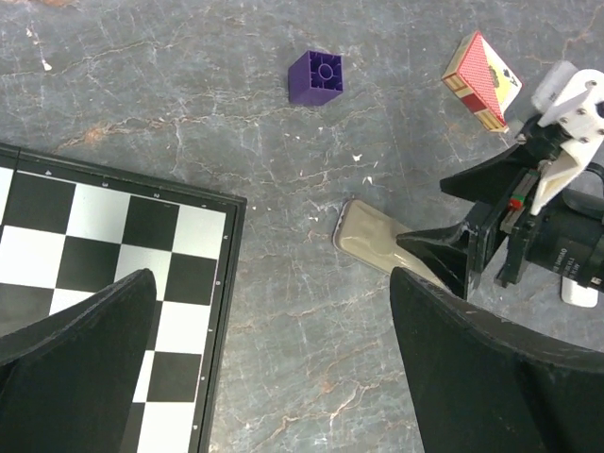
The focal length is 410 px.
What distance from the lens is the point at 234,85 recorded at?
0.343 meters

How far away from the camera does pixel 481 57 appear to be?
18.01 inches

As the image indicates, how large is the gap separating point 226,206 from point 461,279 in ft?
0.644

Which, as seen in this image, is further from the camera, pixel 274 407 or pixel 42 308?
pixel 274 407

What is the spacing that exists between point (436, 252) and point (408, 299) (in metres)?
0.220

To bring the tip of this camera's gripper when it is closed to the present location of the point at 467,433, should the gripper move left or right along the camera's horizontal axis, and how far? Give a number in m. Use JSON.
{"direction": "right", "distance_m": 0.048}

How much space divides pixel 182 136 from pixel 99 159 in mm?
65

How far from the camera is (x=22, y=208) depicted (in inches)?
9.76

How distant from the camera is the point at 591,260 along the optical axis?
0.913 feet

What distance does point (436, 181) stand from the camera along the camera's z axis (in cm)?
44.4

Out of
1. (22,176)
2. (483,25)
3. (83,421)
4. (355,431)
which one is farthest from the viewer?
(483,25)

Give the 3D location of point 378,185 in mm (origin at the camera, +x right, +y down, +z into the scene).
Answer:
(75, -41, 409)

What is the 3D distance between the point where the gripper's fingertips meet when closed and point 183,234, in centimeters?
16.6

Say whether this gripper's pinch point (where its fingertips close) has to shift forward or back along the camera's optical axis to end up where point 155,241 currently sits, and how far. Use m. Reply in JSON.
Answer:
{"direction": "forward", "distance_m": 0.137}

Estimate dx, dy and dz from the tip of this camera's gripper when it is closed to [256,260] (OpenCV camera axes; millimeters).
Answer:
(-28, 9, 195)

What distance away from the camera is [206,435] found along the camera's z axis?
0.972 feet

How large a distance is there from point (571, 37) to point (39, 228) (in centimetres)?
67.7

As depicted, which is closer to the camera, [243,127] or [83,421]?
[83,421]

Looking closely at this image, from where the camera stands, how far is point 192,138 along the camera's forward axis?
1.061 ft

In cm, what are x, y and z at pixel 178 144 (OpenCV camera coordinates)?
(-9.8, -6.5, 31.8)

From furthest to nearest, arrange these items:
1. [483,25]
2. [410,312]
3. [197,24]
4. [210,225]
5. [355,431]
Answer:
1. [483,25]
2. [355,431]
3. [197,24]
4. [210,225]
5. [410,312]

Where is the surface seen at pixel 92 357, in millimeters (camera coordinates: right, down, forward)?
(-50, 31, 94)

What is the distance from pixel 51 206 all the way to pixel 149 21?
16.4 cm

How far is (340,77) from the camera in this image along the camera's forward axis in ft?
1.128

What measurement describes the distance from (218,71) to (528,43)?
0.416 metres

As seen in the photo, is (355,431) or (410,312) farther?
(355,431)

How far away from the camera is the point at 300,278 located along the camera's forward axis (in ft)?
1.188
